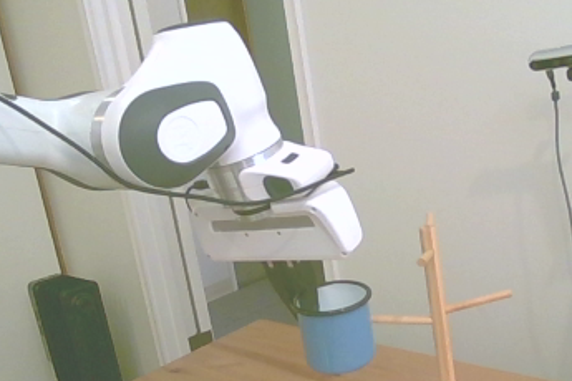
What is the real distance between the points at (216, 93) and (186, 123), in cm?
4.2
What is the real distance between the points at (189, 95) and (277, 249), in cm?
20.1
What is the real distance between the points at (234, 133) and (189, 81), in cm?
5.9
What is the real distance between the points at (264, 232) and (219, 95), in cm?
16.7
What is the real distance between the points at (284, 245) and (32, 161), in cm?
25.0
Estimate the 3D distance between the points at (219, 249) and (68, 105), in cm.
22.0
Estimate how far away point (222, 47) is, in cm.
59.8
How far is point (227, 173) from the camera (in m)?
0.639
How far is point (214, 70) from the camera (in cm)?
59.5
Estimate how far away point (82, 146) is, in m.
0.591
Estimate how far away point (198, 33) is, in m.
0.585
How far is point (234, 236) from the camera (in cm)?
72.2
